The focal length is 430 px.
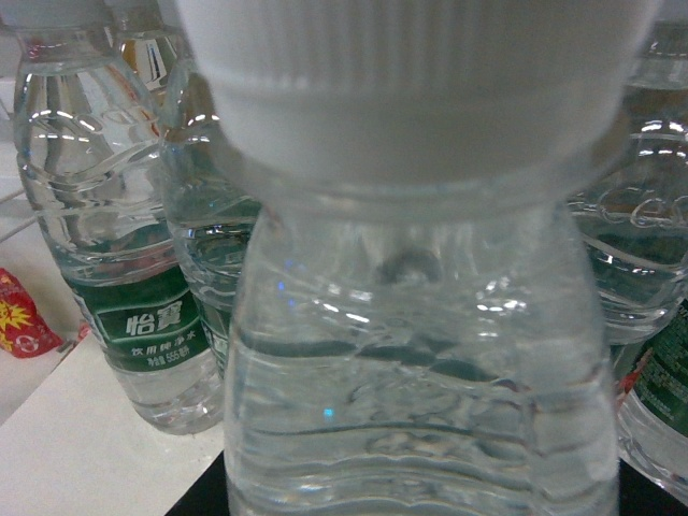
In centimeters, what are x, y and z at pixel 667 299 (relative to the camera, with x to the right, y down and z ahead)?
(10.0, 1.0, 13.6)

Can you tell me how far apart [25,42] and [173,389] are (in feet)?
0.529

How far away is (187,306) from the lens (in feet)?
0.655

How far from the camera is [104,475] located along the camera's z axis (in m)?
0.234

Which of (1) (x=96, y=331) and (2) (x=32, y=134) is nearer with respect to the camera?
(2) (x=32, y=134)

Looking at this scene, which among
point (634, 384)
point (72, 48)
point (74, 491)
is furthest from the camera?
point (74, 491)

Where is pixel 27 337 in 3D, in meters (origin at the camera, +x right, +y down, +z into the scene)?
(-0.462, 0.099, 0.609)

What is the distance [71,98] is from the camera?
148mm

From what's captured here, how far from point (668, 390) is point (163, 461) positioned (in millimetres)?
248

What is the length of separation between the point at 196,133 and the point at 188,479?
186 mm

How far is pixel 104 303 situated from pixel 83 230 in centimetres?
3.5

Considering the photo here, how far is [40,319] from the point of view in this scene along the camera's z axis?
0.607 m

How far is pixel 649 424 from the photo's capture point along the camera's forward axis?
182 millimetres

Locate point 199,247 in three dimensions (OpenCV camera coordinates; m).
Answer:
(-0.055, -0.007, 0.155)

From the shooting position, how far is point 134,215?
167mm

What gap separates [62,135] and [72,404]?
0.648 feet

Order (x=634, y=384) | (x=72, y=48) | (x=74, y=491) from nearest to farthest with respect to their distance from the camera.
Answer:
(x=72, y=48) → (x=634, y=384) → (x=74, y=491)

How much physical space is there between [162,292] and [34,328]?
0.562 metres

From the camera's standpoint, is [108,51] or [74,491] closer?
[108,51]

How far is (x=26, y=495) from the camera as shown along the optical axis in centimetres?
22.8

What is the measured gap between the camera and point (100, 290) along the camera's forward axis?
0.592ft

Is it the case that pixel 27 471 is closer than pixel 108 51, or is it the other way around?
pixel 108 51

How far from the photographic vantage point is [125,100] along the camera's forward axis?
15.6 centimetres
